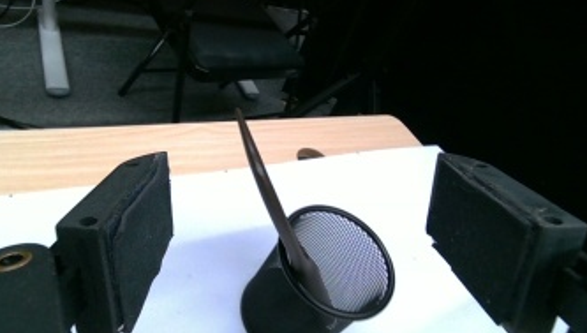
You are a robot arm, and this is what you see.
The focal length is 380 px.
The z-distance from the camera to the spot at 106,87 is 139 cm.
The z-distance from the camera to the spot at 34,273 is 6 cm.
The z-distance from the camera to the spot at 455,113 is 136 cm.
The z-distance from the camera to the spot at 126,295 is 8 cm.
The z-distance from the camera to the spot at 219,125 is 50 cm.
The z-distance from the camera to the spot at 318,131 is 58 cm.
